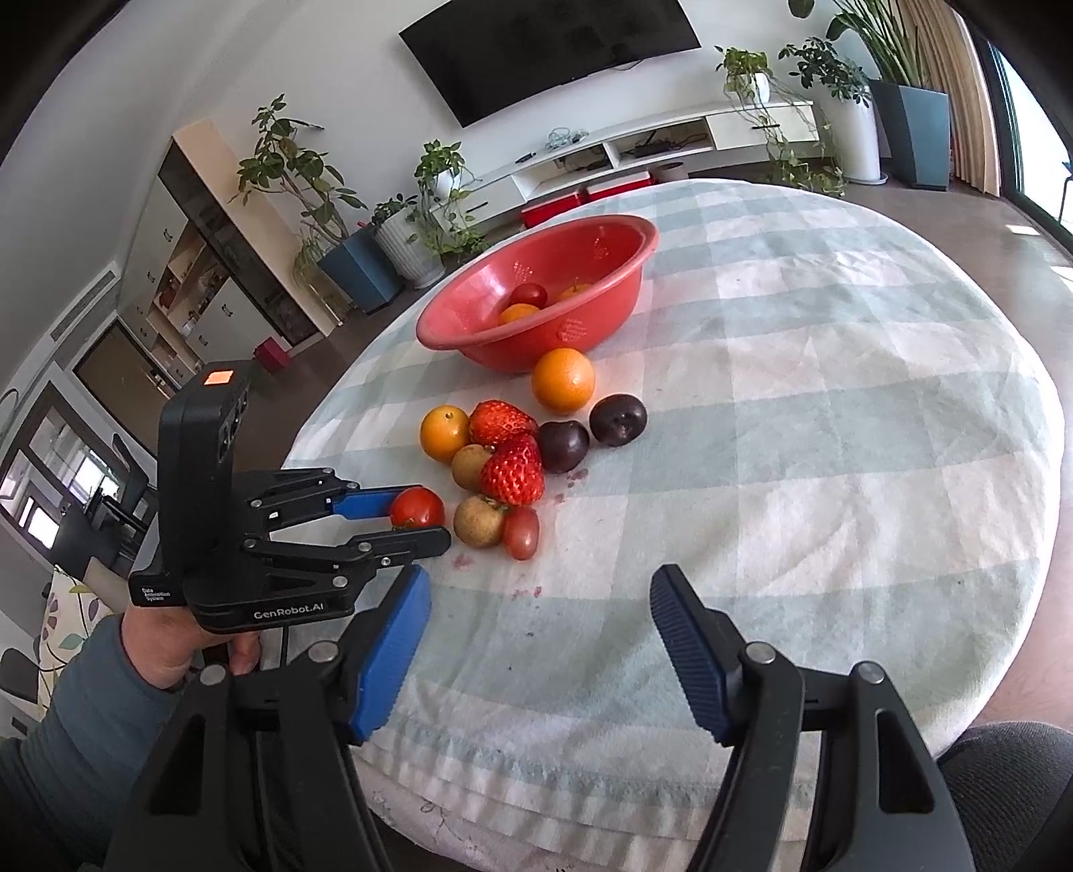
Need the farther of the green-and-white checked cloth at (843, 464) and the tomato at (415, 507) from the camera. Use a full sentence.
Measured from the camera, the farther of the green-and-white checked cloth at (843, 464) and the tomato at (415, 507) is the tomato.
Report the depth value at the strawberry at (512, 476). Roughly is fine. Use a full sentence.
In camera coordinates, the strawberry at (512, 476) has a depth of 198 mm.
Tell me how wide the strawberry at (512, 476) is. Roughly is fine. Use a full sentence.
A grasp on the strawberry at (512, 476) requires a jaw opening of about 31 mm.
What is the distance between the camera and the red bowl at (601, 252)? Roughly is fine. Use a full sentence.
The distance from the camera to the red bowl at (601, 252) is 323 mm.
